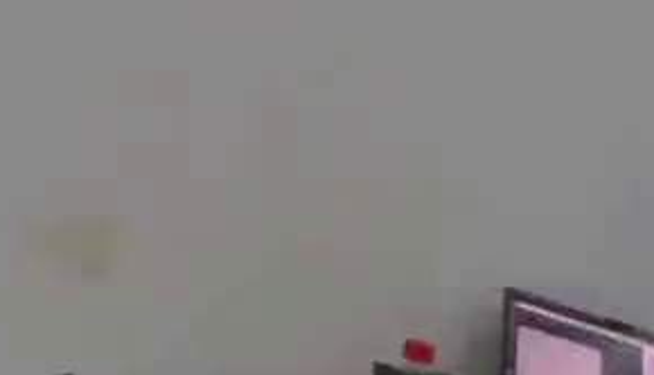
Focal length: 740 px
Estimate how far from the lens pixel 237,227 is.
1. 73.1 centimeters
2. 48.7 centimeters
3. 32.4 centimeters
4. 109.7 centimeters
1. 73.1 centimeters
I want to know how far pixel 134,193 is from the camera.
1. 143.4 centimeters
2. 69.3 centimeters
2. 69.3 centimeters
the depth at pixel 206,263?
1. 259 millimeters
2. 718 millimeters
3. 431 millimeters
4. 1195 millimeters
2. 718 millimeters
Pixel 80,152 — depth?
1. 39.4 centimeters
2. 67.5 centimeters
2. 67.5 centimeters
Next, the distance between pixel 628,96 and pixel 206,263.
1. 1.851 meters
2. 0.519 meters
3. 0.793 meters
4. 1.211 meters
2. 0.519 meters
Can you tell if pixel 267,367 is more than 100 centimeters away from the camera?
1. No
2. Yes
1. No
